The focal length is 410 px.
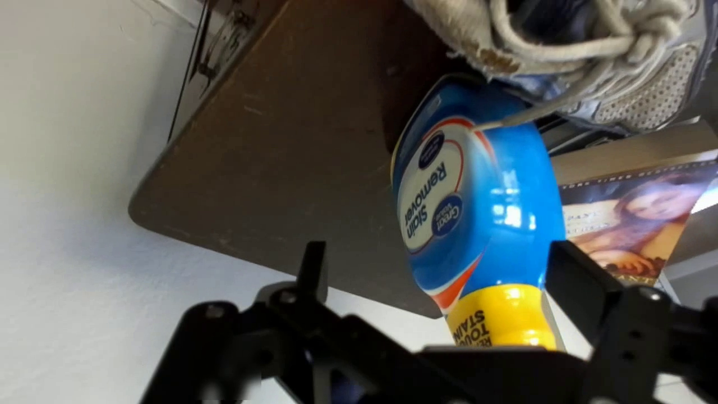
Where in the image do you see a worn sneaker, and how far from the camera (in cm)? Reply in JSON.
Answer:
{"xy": [589, 62], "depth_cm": 16.4}

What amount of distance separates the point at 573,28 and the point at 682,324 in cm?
10.7

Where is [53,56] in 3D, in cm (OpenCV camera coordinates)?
(-52.4, -25.3, 69.9)

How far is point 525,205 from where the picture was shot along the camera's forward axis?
8.53 inches

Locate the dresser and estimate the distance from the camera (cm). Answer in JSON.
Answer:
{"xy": [268, 174], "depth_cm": 35.4}

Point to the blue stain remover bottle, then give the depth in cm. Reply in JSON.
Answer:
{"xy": [487, 208], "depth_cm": 21.5}

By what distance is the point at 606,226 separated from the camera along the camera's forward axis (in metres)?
0.36

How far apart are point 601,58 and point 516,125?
0.232ft

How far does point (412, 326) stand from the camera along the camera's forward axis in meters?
1.04

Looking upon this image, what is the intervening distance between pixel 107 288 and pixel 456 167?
0.57m

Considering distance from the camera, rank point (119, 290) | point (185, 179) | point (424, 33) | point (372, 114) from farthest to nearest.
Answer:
point (119, 290)
point (185, 179)
point (372, 114)
point (424, 33)

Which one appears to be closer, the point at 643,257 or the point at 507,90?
the point at 507,90

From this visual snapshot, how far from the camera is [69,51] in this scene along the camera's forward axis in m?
0.72

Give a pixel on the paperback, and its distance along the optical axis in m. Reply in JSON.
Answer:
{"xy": [645, 219], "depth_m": 0.350}

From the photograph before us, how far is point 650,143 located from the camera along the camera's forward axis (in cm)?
29.9

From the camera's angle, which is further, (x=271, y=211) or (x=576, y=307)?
(x=271, y=211)

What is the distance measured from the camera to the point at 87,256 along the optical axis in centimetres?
59.1

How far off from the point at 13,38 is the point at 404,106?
2.365 ft

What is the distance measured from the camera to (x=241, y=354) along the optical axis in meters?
0.11

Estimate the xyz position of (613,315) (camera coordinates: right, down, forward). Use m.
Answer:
(0.061, 0.027, 0.100)

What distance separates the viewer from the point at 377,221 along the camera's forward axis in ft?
1.40
